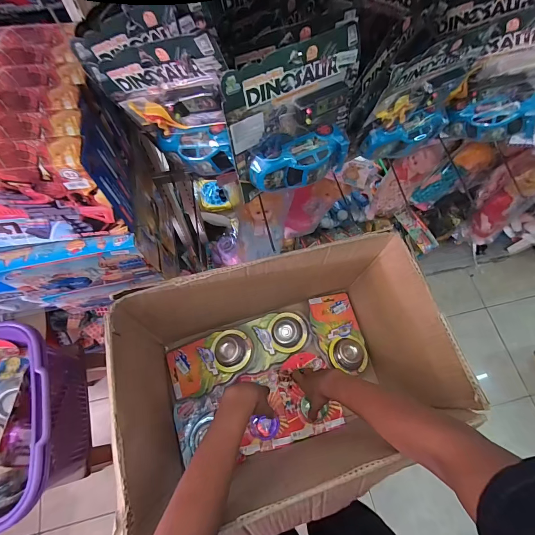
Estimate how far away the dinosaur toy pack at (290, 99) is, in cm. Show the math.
Opposite edges: (353, 21), (248, 198)
Physical size ≈ 29.2 cm
Size in the image = sqrt((353 - 248)^2 + (198 - 21)^2) = 206 px
Focal length ≈ 310 px
Distance = focal length * physical size / size in the image = 310 * 29.2 / 206 = 43.9 cm
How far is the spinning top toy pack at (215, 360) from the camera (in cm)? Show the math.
Opposite edges: (170, 377), (252, 345)
Physical size ≈ 18.8 cm
Size in the image = sqrt((252 - 170)^2 + (377 - 345)^2) = 88 px
Distance = focal length * physical size / size in the image = 310 * 18.8 / 88 = 66.2 cm
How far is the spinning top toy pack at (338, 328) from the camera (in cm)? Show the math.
Opposite edges: (326, 295), (354, 374)
Physical size ≈ 19.0 cm
Size in the image = sqrt((354 - 326)^2 + (374 - 295)^2) = 84 px
Distance = focal length * physical size / size in the image = 310 * 19.0 / 84 = 70.1 cm
